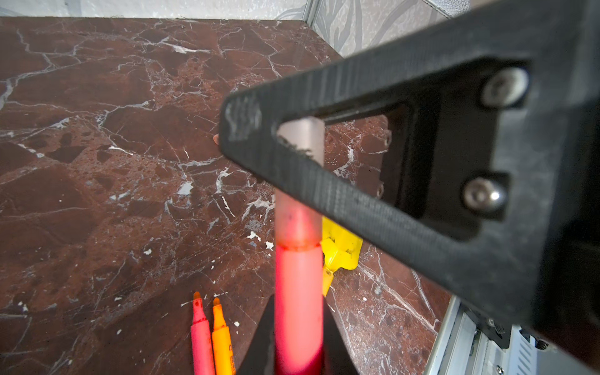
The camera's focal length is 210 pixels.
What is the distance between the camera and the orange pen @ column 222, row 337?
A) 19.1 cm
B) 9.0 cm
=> A
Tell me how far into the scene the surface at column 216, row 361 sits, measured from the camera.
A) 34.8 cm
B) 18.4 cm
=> B
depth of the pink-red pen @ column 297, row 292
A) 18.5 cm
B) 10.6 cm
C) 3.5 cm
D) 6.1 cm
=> D
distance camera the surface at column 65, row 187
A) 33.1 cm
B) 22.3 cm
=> B
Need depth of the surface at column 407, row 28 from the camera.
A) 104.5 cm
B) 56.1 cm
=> B
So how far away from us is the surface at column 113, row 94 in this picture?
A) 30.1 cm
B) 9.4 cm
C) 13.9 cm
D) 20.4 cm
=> A
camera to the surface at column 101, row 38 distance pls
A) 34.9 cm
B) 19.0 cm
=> A
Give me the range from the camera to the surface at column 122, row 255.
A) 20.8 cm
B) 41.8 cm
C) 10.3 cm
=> A
